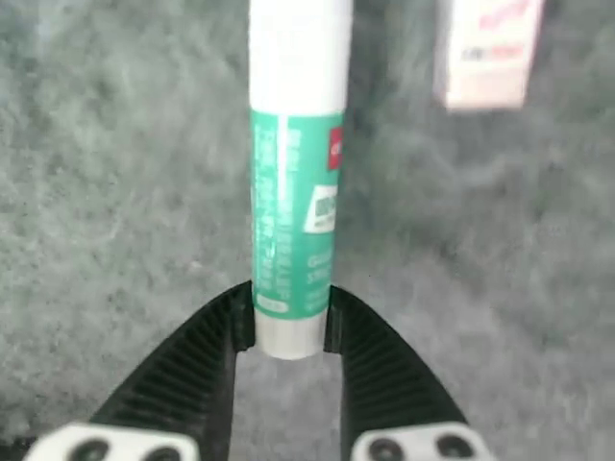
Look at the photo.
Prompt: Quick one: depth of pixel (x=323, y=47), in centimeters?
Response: Roughly 8.3 centimetres.

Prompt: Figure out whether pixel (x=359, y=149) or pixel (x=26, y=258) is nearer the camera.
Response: Pixel (x=359, y=149).

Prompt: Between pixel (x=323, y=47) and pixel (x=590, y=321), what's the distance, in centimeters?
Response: Roughly 12.4 centimetres.

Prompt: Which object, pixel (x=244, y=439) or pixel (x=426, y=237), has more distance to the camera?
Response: Pixel (x=244, y=439).

